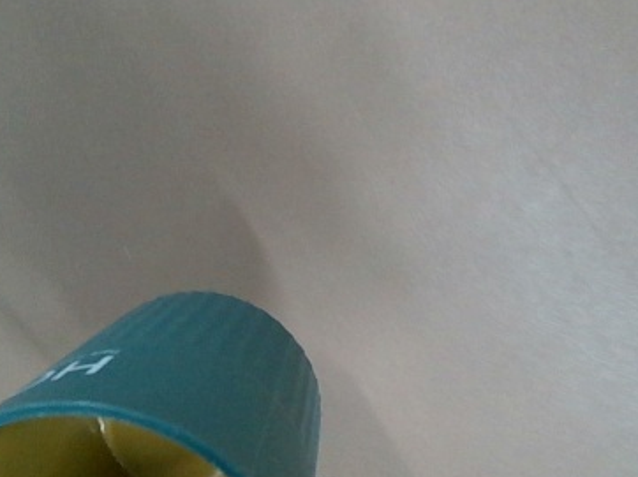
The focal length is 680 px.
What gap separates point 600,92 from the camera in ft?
0.822

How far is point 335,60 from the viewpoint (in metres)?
0.258

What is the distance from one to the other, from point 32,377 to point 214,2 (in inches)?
6.83

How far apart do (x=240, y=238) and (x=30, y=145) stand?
0.091 metres

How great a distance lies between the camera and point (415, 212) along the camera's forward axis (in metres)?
0.266

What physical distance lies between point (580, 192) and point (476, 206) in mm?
40

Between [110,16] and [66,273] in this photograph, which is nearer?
[110,16]

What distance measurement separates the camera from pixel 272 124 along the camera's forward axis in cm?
26.5

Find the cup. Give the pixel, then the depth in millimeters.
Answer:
[191, 374], 143 millimeters

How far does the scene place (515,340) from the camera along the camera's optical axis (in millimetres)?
271

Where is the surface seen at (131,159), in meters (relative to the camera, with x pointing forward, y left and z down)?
(0.273, 0.074, -0.031)

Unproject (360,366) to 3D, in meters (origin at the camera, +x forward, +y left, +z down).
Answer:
(0.279, -0.017, 0.053)

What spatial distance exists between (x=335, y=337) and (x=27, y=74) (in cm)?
15.9

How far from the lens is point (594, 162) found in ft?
0.838

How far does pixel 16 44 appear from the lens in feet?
0.883

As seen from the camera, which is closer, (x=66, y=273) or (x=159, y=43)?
(x=159, y=43)

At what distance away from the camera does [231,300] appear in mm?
198
